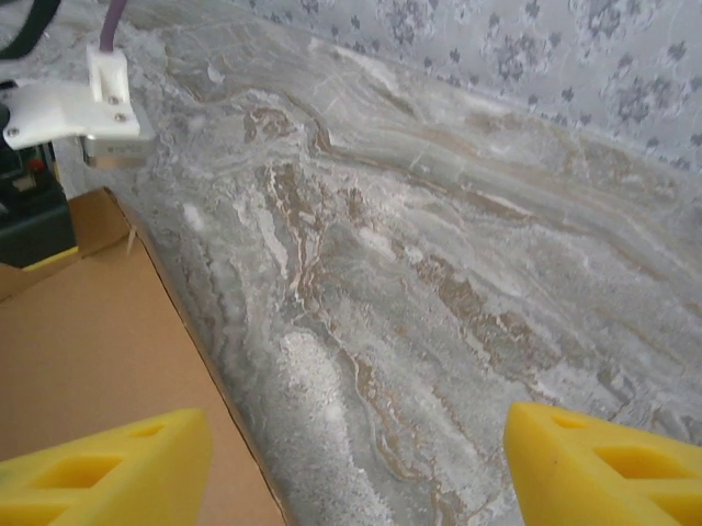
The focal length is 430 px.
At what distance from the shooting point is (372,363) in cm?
30.1

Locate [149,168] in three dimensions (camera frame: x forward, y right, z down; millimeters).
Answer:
(388, -185, -87)

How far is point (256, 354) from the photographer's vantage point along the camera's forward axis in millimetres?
306

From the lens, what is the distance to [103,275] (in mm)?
326

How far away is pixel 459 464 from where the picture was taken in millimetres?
269

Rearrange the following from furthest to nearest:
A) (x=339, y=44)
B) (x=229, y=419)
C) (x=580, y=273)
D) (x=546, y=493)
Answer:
(x=339, y=44) → (x=580, y=273) → (x=229, y=419) → (x=546, y=493)

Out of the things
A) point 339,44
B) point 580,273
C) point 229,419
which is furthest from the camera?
point 339,44

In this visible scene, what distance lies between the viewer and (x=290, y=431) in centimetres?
28.1

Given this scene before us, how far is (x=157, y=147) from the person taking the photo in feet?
1.314

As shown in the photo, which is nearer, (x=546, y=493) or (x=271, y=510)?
(x=546, y=493)

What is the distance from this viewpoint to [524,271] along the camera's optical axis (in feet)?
1.090

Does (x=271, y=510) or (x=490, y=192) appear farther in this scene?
(x=490, y=192)

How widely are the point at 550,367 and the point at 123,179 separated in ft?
1.261

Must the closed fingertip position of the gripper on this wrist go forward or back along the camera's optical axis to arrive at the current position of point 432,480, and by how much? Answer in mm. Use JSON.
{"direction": "forward", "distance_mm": 172}

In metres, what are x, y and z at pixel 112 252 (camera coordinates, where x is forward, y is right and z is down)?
(0.333, -0.188, -0.009)

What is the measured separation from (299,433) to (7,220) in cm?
22.0

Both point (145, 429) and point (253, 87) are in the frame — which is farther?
point (253, 87)

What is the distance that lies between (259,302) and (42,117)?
17.6 cm

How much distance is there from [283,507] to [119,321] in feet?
0.572

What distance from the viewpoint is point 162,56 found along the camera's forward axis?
462 mm

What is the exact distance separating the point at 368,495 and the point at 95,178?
0.349m

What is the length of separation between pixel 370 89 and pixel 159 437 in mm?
415

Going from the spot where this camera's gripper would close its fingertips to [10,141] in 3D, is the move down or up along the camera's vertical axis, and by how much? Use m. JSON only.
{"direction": "up", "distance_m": 0.102}

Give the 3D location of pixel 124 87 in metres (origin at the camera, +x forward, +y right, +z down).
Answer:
(0.270, -0.145, -0.113)

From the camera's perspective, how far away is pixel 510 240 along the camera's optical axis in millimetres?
346

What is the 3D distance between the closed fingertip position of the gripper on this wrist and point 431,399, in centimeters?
21.0

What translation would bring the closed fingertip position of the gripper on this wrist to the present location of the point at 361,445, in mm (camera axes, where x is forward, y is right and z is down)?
(183, 5, 82)
